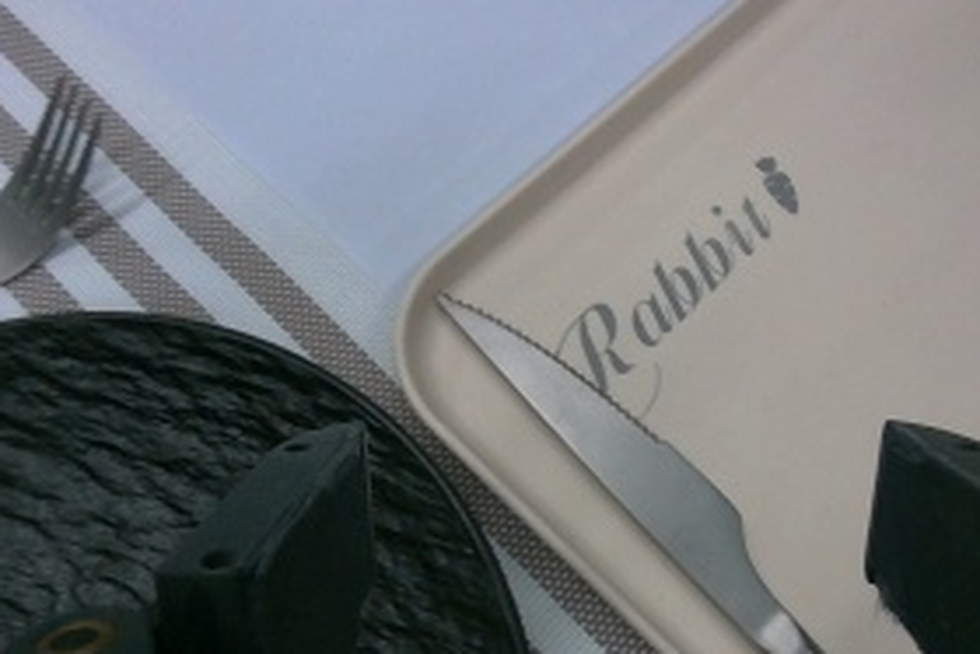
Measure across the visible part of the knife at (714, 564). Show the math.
Actual size ~ 1.6 cm
Edges: (697, 581), (743, 538)
Size in the image = sqrt((743 - 697)**2 + (581 - 538)**2) = 63 px
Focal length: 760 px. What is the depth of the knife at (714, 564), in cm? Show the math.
Distance = focal length * actual size / size in the image = 760 * 1.6 / 63 = 19.3 cm
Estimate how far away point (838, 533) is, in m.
0.195
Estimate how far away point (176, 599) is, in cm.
7.0
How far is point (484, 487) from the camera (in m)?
0.196
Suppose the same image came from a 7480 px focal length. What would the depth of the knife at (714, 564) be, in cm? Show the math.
Distance = focal length * actual size / size in the image = 7480 * 1.6 / 63 = 190.0 cm
